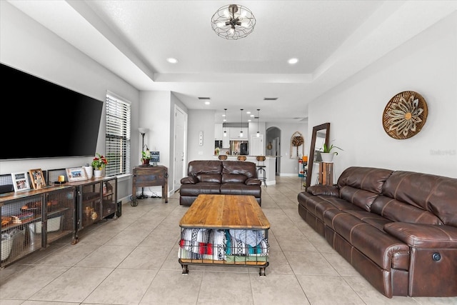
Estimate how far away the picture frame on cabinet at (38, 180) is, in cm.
238.4
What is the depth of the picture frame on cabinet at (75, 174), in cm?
297.7
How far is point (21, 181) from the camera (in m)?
2.215
